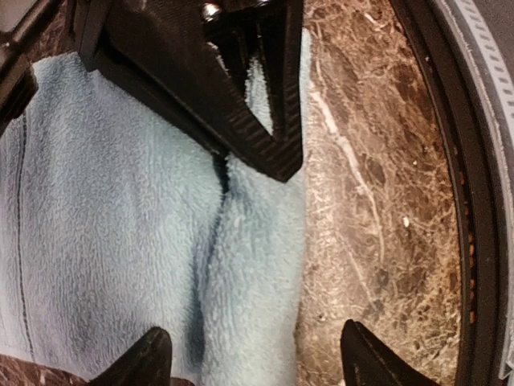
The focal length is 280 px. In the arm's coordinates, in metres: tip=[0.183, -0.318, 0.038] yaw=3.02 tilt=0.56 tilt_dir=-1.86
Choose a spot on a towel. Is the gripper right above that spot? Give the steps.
Towel: pixel (132, 232)
Where the gripper would land: (256, 340)
Error right in the picture: about -0.046 m
Error up in the picture: about 0.041 m
Picture right, in the arm's axes = (cos(yaw), sin(yaw)) = (cos(3.02), sin(3.02)) = (-0.993, 0.121)
Picture up, in the arm's axes = (-sin(yaw), cos(yaw)) = (-0.121, -0.993)
Move = error right * picture right + error up * picture up = -0.046 * (-0.993, 0.121) + 0.041 * (-0.121, -0.993) = (0.041, -0.046) m
New position = tip + move = (0.183, -0.318) + (0.041, -0.046) = (0.224, -0.364) m
Distance to move = sqrt(0.041^2 + (-0.046)^2) = 0.062 m
Lined up (within 0.02 m)? 0.062 >= 0.02, so no
